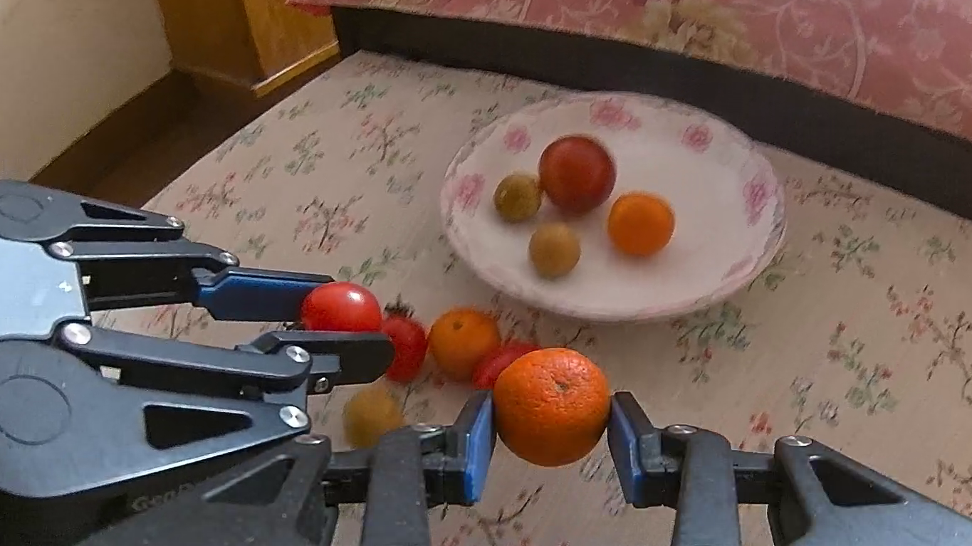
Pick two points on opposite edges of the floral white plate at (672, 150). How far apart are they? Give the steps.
Real span ≈ 17.4 cm
Edge pixels: (440, 207), (783, 207)
Apparent span = 783 - 440 = 343 px
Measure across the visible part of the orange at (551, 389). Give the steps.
Real span ≈ 3.1 cm
Edge pixels: (551, 348), (551, 465)
Apparent span = 465 - 348 = 117 px
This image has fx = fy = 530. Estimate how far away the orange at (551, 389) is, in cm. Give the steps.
Distance = focal length * real span / apparent span = 530 * 3.1 / 117 = 14.0 cm
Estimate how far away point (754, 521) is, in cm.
17.5
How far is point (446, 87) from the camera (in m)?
0.407
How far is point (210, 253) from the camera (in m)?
0.146
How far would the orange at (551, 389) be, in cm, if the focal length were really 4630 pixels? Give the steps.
Distance = focal length * real span / apparent span = 4630 * 3.1 / 117 = 122.7 cm
